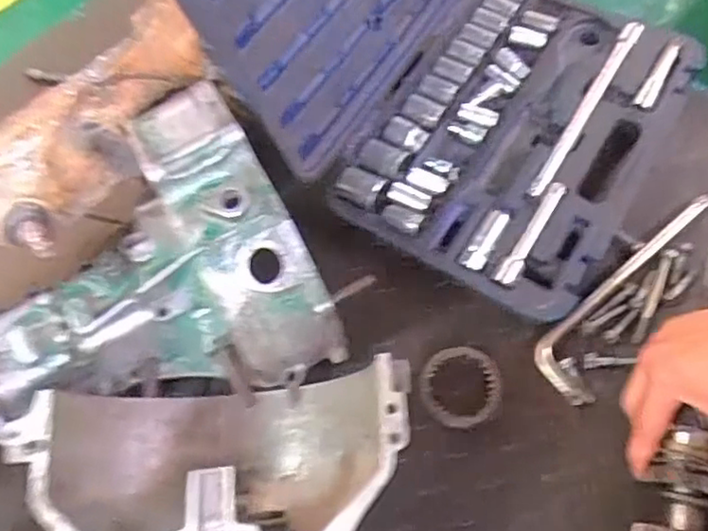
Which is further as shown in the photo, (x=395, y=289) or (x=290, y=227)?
(x=395, y=289)

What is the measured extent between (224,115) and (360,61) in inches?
7.35

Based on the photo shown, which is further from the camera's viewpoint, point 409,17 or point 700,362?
point 409,17

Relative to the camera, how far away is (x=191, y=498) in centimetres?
47.7

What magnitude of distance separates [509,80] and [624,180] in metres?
0.162

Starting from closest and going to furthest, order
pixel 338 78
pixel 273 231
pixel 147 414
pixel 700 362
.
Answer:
pixel 700 362 → pixel 273 231 → pixel 147 414 → pixel 338 78

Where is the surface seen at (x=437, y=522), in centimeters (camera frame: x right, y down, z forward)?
(7.2, 21.8, 56.3)

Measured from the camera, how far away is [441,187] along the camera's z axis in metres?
0.655

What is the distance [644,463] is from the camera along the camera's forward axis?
1.646ft

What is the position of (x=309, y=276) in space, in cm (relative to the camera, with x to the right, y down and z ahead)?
(-3.8, 0.9, 54.7)

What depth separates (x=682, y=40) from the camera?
2.178 ft

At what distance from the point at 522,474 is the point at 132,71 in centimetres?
51.5

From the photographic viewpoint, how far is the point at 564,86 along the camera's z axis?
0.694 metres

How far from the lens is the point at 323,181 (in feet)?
2.178

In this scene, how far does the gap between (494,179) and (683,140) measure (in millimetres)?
199

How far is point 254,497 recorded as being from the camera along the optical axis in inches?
23.15

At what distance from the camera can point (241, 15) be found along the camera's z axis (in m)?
0.535

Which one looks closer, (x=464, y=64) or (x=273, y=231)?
(x=273, y=231)

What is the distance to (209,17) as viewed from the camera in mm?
513

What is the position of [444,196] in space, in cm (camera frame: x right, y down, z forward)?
(9.2, -7.1, 65.3)

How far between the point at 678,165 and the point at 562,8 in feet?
0.735

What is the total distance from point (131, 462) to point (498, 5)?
1.994 ft

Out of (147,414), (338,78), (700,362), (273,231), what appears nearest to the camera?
(700,362)
